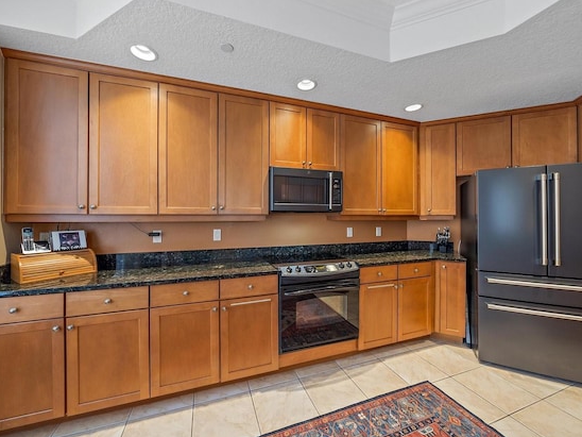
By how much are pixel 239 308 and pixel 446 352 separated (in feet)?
6.99

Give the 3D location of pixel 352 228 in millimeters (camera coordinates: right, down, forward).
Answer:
(724, 113, 3265)

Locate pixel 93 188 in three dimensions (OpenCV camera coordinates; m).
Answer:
(-1.43, -0.22, 2.02)

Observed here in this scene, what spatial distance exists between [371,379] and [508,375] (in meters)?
1.17

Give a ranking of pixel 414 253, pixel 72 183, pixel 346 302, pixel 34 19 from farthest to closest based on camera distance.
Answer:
pixel 414 253
pixel 346 302
pixel 72 183
pixel 34 19

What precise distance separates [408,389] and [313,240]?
61.8 inches

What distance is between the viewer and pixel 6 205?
6.06ft

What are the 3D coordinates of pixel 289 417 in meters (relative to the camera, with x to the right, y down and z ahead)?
(-0.01, 1.35, 1.89)

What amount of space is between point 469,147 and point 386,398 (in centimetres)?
262

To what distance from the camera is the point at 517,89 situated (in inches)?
92.7

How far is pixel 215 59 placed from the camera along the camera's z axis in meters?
1.91

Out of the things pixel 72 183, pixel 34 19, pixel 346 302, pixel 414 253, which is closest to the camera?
pixel 34 19

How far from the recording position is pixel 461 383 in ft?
7.37

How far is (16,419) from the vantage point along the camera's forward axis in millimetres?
1648

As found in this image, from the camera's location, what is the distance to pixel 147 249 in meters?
2.45

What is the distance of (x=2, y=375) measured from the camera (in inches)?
63.8

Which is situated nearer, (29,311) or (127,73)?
(29,311)

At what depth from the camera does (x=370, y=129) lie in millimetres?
2941

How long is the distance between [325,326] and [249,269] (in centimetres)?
87

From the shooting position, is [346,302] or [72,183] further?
[346,302]

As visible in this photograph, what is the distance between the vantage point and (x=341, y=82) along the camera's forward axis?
2.24m

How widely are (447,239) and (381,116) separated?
5.38ft
